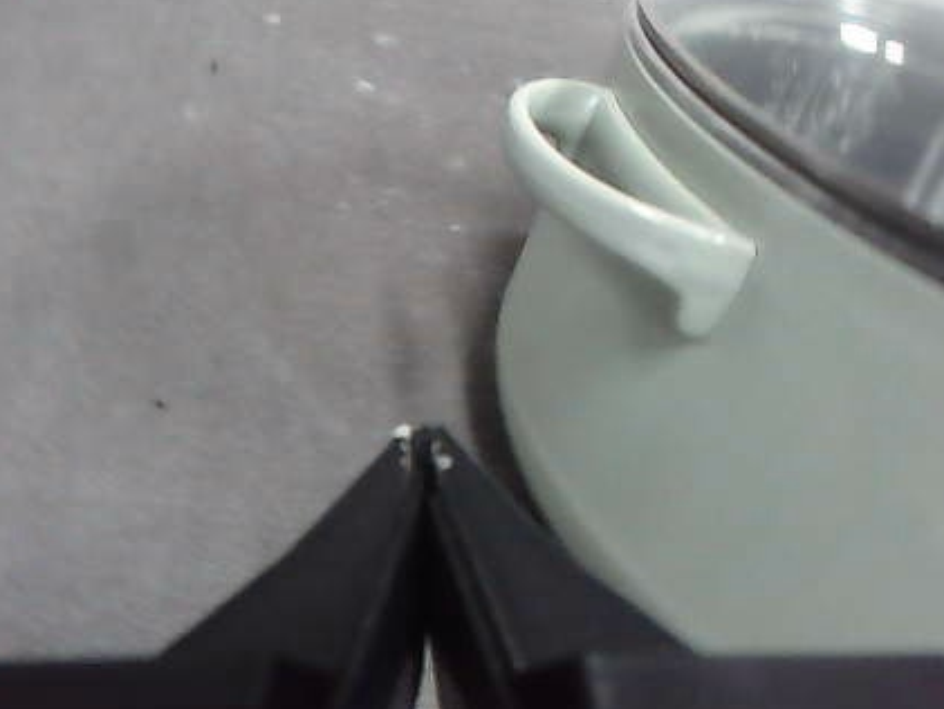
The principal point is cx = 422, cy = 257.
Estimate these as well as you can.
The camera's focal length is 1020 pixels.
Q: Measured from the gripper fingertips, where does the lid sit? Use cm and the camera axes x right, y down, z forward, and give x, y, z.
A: (15.1, -8.7, 22.0)
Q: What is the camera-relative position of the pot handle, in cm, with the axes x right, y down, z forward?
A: (4.5, -0.7, 20.4)
